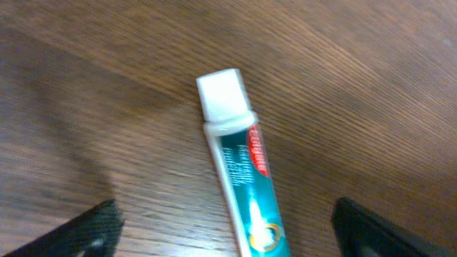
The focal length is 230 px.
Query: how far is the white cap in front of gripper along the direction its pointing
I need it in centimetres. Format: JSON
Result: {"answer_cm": 1.7}
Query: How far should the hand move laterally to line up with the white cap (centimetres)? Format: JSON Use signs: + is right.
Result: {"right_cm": -0.1}
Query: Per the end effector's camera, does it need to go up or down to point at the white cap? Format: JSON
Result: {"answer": "up"}
